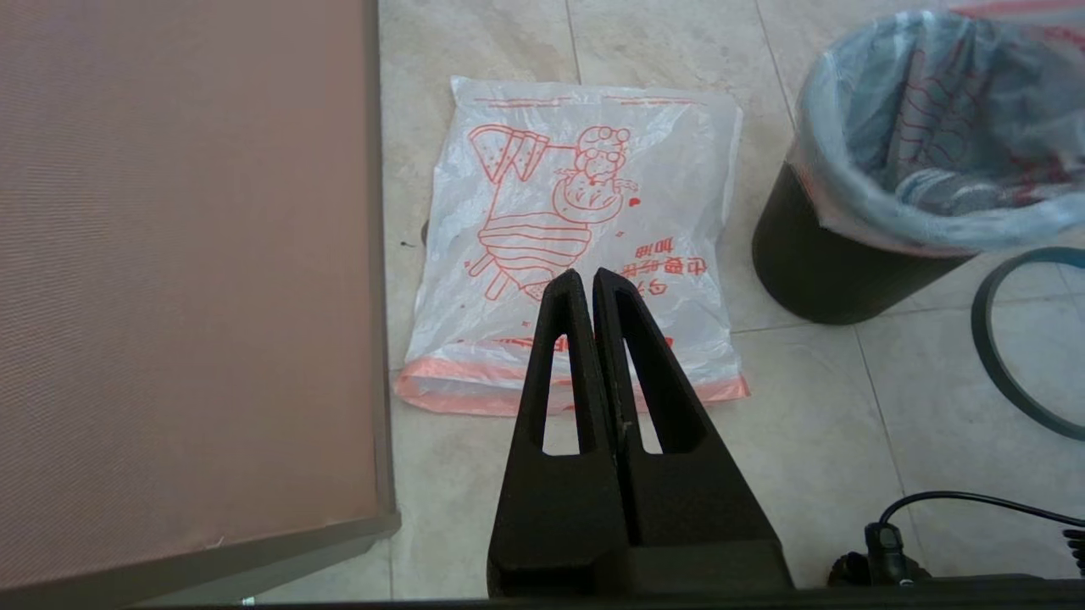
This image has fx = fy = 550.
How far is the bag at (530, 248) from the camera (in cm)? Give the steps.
Physical size ~ 35.5 cm
Endpoints: (427, 243), (714, 259)
Size in pixels = sqrt((714 - 427)**2 + (259 - 243)**2) = 287 px
Depth = focal length * physical size / size in pixels = 550 * 35.5 / 287 = 68.0 cm
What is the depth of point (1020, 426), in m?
0.682
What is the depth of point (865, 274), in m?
0.576
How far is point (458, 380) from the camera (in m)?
0.588
